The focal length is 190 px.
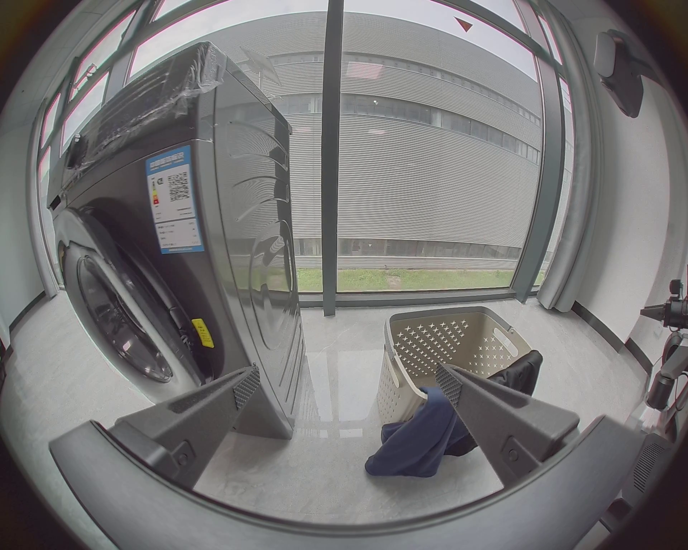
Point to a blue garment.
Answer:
(416,443)

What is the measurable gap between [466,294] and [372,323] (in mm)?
716

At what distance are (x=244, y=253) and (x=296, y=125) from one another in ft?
2.55

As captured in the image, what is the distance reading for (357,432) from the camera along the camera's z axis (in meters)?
0.47

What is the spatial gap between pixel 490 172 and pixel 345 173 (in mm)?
854

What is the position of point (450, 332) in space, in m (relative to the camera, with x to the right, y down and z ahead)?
(0.340, 0.185, 0.528)

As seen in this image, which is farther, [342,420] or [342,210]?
[342,210]

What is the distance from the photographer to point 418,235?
98.4 centimetres

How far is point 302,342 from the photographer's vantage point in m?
0.68

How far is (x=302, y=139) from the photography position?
0.71 metres

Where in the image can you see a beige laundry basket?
(459, 337)

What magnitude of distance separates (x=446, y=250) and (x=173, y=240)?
3.914 ft

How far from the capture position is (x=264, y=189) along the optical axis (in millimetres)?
297

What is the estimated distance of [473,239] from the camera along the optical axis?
39.72 inches

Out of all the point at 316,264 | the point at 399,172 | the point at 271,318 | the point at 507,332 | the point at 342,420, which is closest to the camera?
the point at 271,318

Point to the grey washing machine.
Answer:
(214, 237)

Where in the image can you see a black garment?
(524,372)

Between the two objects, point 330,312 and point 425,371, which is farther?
point 330,312

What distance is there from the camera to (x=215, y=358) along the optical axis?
0.24m

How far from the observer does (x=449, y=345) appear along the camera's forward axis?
554mm

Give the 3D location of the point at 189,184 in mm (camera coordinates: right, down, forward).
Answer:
(-145, -85, 134)
